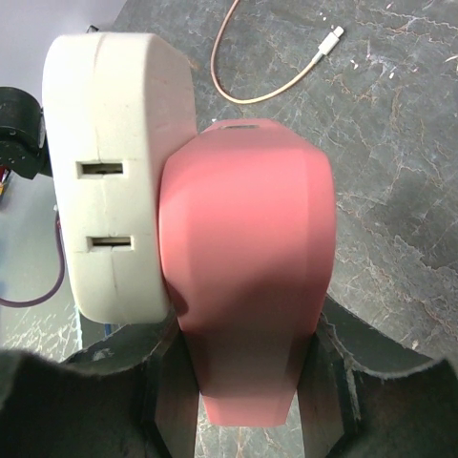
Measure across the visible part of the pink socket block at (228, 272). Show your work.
Real span ≈ 2.9 cm
Edges: (163, 272), (330, 272)
Apparent span = 330 - 163 = 167 px
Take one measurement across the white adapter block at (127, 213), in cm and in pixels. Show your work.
Real span ≈ 5.1 cm
Edges: (112, 33), (137, 322)
Apparent span = sqrt((137 - 112)^2 + (322 - 33)^2) = 290 px
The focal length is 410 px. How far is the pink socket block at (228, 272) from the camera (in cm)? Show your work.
Depth = focal length * real span / apparent span = 410 * 2.9 / 167 = 7.1 cm
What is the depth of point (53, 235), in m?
0.613
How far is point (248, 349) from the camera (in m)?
0.078
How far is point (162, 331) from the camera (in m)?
0.079
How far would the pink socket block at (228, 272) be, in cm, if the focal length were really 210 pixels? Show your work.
Depth = focal length * real span / apparent span = 210 * 2.9 / 167 = 3.6 cm
